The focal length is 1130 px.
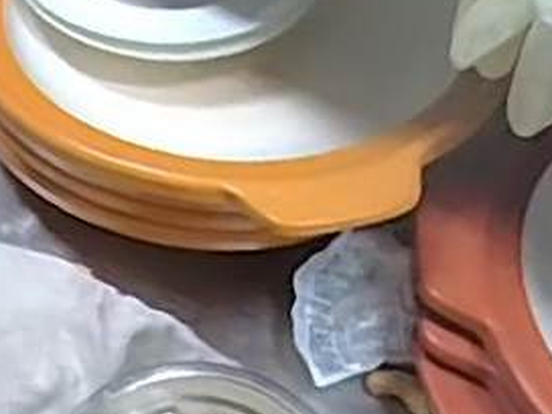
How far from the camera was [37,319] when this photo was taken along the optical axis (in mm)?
695

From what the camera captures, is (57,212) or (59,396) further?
(57,212)

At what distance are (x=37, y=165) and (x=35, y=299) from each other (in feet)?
0.317

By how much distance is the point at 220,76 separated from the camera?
76.5 cm

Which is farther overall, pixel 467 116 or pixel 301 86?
pixel 301 86

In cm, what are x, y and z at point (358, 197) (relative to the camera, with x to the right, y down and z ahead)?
(4.5, -0.5, 63.0)

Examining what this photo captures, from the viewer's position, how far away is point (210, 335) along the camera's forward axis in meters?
0.781

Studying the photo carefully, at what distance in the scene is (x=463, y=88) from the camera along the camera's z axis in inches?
27.20

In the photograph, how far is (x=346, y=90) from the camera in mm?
756

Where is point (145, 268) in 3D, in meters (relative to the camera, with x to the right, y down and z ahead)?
(-0.092, 0.043, 0.789)

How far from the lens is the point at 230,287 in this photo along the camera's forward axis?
2.587 feet

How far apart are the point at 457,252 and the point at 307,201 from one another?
0.104 metres

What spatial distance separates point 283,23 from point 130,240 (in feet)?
0.593

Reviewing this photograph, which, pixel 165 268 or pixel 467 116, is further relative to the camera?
pixel 165 268

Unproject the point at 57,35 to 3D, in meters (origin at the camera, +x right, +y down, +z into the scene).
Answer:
(-0.145, -0.114, 0.746)

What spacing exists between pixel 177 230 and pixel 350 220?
0.178 meters

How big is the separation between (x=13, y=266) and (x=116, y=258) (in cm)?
8.4

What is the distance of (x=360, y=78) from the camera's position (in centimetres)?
76.0

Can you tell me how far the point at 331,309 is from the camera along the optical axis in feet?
2.431

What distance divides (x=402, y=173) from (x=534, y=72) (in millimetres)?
106

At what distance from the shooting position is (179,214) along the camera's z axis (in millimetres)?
754
